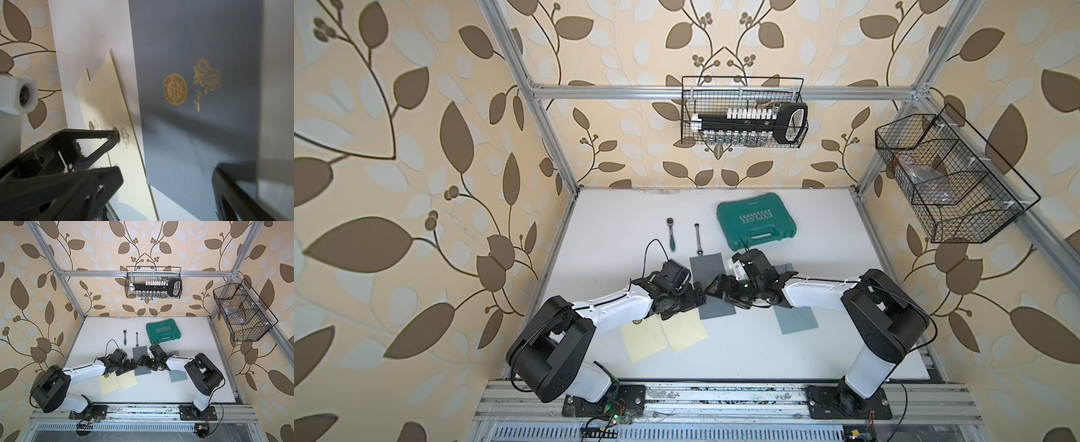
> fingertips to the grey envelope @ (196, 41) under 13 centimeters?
yes
